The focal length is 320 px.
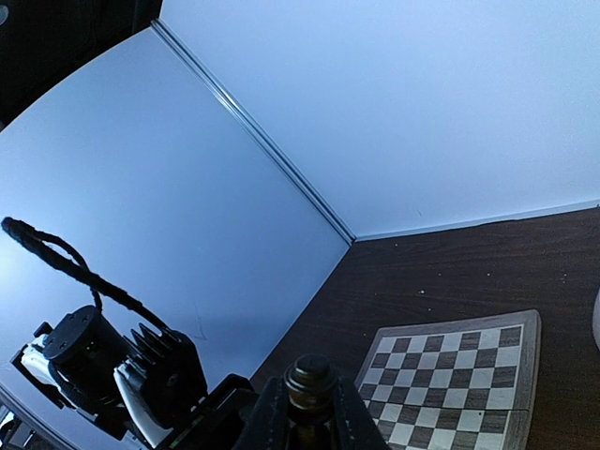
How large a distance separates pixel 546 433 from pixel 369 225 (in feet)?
2.424

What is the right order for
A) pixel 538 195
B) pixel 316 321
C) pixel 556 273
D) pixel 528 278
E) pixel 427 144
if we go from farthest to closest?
pixel 316 321
pixel 427 144
pixel 538 195
pixel 528 278
pixel 556 273

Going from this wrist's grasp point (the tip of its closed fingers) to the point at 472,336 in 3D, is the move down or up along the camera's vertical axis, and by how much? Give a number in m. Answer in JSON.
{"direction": "down", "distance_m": 0.108}

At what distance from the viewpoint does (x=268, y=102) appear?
2.670 feet

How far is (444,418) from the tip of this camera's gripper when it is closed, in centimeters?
34.4

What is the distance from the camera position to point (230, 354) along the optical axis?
77.9 centimetres

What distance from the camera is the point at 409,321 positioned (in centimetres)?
54.5

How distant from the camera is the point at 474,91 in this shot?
0.453 m

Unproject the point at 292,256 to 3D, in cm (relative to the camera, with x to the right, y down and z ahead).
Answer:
(-3.8, 9.9, 92.3)

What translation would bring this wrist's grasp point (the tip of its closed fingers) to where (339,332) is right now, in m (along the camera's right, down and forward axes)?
(0.075, 0.186, 0.575)

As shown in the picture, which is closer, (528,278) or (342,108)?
(528,278)

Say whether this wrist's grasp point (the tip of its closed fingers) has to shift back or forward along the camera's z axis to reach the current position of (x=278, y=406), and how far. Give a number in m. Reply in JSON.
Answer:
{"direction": "back", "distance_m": 0.018}

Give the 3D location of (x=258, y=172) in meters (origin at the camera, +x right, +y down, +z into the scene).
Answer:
(-0.135, -0.146, 0.910)

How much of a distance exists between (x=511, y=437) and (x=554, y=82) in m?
0.481

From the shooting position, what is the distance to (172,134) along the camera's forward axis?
786 millimetres

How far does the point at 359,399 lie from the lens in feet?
0.252

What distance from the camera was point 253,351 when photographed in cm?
81.2

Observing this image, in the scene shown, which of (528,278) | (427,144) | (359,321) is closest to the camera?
(528,278)

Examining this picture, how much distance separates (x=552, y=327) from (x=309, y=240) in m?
0.722

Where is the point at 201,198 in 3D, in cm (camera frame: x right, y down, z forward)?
(-27.4, -6.3, 80.8)

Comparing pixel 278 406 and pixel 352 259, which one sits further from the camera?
pixel 352 259

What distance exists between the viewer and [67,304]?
59.0cm

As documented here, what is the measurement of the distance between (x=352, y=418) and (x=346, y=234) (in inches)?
37.52

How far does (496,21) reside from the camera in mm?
345

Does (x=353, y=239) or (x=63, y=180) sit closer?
(x=63, y=180)

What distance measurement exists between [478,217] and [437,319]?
0.876 ft

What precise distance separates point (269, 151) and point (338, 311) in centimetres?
50.0
